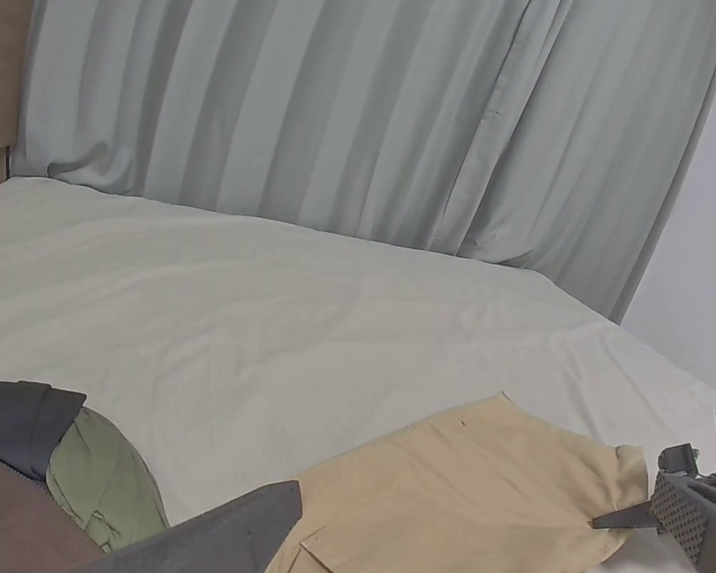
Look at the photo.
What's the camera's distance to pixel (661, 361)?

Roughly 892 mm.

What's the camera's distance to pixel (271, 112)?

Roughly 1052 mm.

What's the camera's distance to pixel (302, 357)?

Roughly 531 mm.

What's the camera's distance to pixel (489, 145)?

Roughly 1240 mm.

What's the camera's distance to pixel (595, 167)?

Roughly 1408 mm.

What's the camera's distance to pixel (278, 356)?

Roughly 518 mm.

